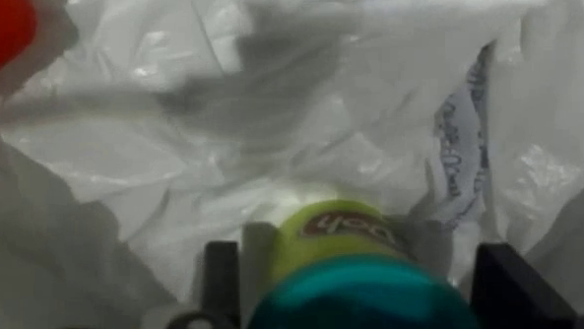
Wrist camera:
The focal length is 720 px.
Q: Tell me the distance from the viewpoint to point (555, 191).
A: About 190 mm
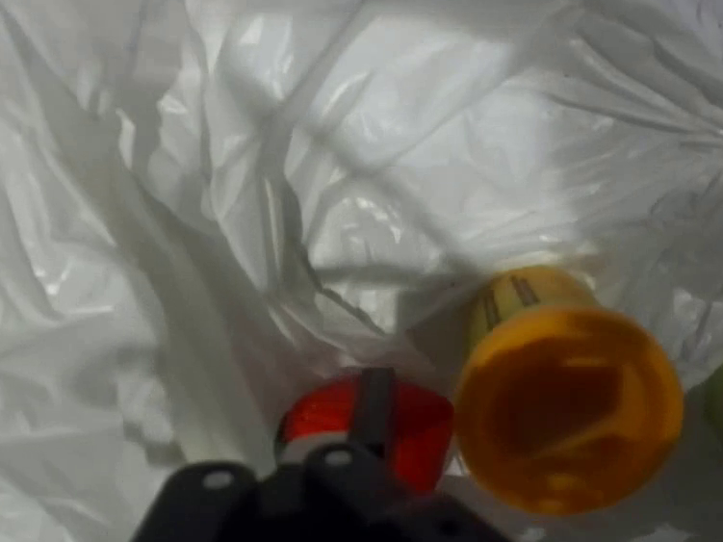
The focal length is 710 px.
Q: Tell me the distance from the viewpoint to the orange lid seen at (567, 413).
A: About 152 mm
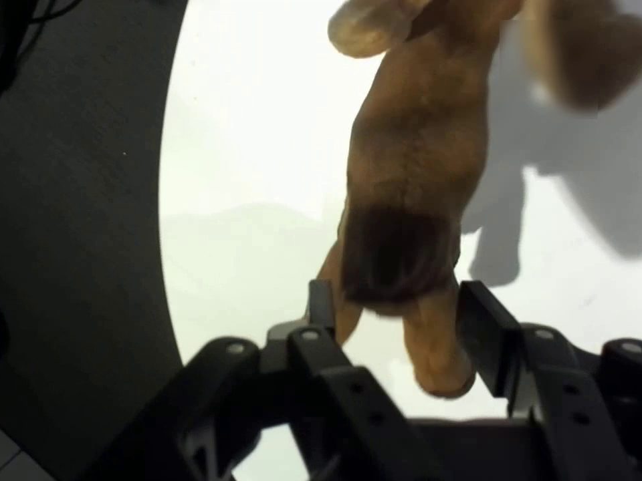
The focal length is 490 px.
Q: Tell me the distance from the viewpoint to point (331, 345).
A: About 121 mm
